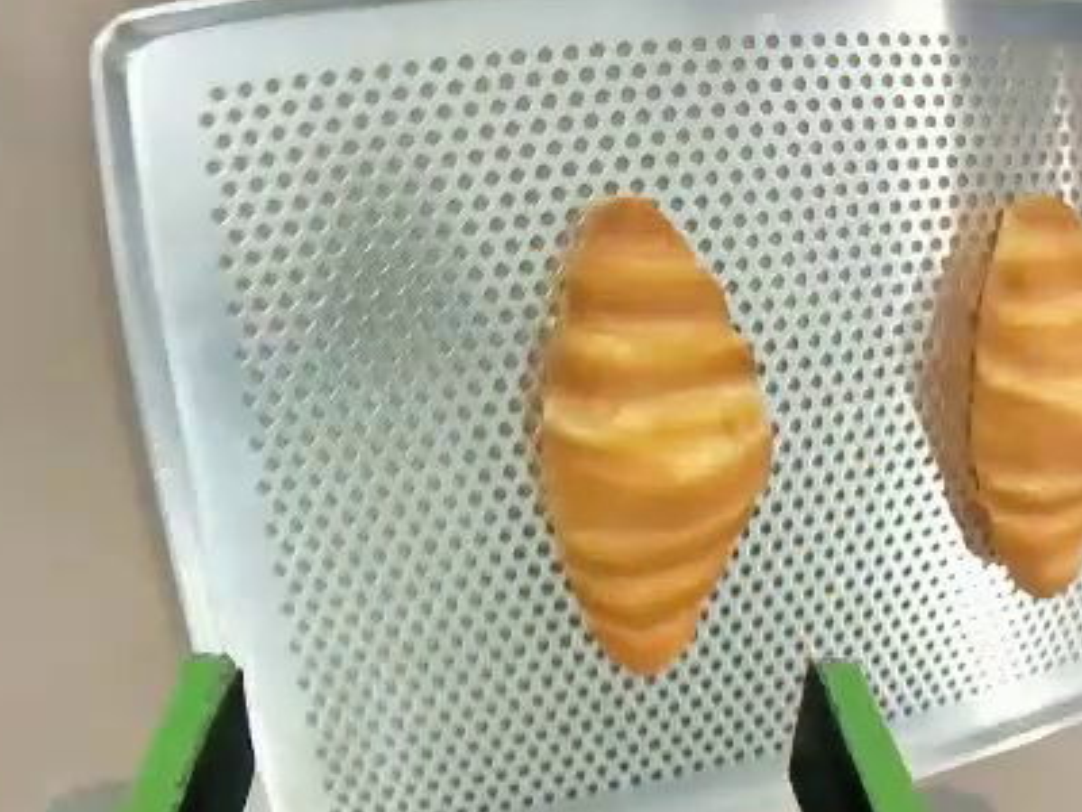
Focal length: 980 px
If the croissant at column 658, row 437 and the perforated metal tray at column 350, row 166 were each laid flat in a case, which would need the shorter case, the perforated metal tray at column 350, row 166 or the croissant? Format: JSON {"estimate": "the croissant"}
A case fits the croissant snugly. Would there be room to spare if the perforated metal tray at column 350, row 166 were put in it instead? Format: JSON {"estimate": "no"}
